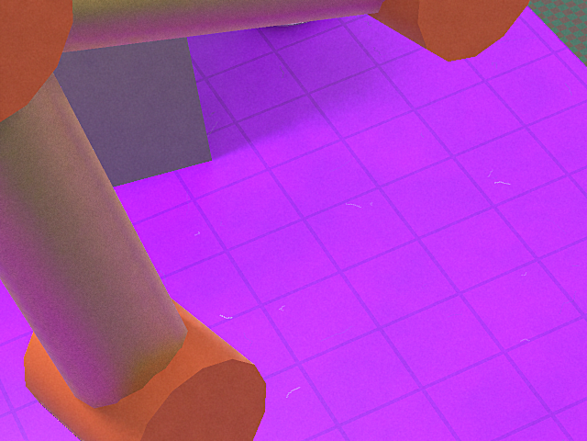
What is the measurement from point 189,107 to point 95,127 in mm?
63

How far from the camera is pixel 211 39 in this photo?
1328 millimetres

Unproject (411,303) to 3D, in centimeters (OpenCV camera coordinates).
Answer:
(7.2, 5.1, 112.2)

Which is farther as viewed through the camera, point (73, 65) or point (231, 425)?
point (73, 65)

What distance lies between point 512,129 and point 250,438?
0.399m

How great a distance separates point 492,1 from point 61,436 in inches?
16.35

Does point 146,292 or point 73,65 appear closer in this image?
point 146,292

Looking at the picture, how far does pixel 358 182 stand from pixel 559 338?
189 millimetres

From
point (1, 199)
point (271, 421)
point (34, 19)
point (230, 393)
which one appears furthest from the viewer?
point (271, 421)

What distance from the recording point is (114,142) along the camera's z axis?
1.203 meters

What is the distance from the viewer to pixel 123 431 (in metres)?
0.848

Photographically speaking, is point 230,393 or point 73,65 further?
point 73,65

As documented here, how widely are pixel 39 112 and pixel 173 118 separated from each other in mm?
485

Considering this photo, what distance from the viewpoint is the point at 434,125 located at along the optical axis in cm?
123.4

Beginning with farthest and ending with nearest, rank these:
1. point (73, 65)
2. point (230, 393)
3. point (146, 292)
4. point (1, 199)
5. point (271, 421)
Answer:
point (73, 65) > point (271, 421) > point (230, 393) > point (146, 292) > point (1, 199)

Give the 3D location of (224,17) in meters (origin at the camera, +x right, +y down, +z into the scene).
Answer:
(-0.028, -0.083, 0.745)

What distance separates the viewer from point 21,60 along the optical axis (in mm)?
677

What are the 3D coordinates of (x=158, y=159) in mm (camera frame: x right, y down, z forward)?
(-91, -41, 1222)

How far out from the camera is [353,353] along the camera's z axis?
3.605ft

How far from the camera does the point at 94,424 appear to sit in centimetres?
86.3

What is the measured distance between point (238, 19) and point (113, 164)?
18.72 inches

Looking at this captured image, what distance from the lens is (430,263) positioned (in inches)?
45.03

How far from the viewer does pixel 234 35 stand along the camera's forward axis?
1.328 metres
